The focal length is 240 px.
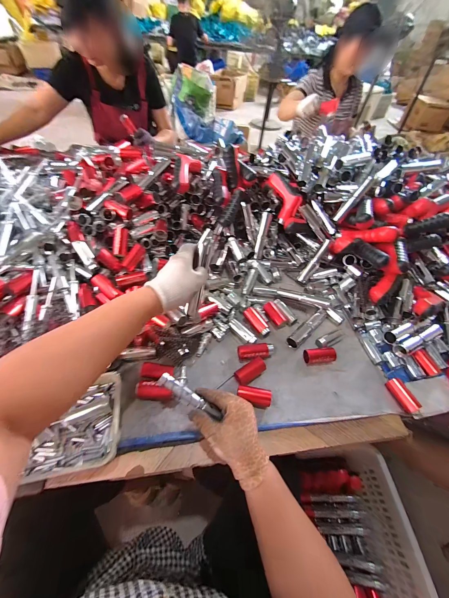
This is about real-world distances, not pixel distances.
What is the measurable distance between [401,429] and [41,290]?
29.19 inches

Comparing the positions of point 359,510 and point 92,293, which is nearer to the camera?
point 92,293

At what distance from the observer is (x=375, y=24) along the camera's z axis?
3.289 feet

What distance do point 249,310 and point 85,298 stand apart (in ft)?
1.166

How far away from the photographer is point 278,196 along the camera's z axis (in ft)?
2.176

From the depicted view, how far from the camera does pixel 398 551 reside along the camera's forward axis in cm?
59.4

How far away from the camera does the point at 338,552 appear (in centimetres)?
65.8

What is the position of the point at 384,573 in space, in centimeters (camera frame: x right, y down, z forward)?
(41.4, 71.0, 61.9)

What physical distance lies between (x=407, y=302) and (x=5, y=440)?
756mm

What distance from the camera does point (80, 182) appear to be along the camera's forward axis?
596 millimetres

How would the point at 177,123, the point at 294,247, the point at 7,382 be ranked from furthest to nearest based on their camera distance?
1. the point at 177,123
2. the point at 294,247
3. the point at 7,382

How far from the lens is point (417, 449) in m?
0.590

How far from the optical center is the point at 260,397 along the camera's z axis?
43.2 centimetres

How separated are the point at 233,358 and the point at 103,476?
285mm

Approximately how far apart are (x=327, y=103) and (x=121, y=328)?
1.115m

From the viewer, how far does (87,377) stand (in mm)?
306

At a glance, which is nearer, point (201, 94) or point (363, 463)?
point (363, 463)

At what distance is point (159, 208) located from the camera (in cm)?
60.8

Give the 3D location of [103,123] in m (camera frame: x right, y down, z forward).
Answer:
(-0.555, -0.803, 1.099)

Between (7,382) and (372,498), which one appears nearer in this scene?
(7,382)

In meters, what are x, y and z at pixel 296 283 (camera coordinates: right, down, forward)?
(0.194, -0.041, 0.647)

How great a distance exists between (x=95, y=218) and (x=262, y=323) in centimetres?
45.3

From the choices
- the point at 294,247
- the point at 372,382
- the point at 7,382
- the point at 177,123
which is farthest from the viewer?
the point at 177,123
